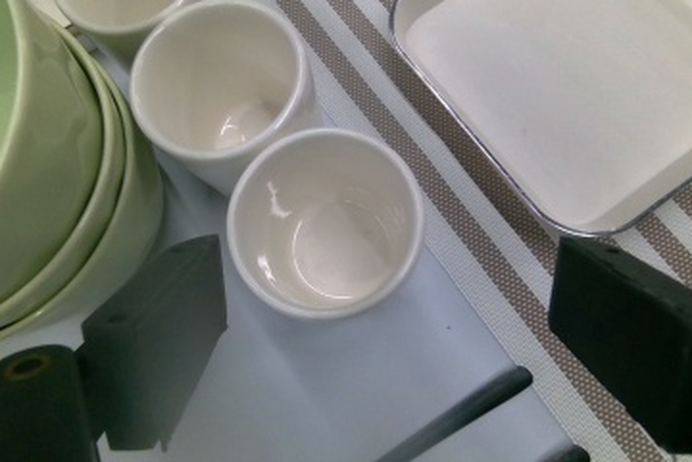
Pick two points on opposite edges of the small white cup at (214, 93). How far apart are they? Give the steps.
Actual size ≈ 6.2 cm
Edges: (152, 142), (295, 31)
Size in the image = √((295 - 152)² + (142 - 31)²) = 181 px
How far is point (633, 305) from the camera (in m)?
0.069
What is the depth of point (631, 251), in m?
0.189
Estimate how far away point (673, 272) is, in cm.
18.5
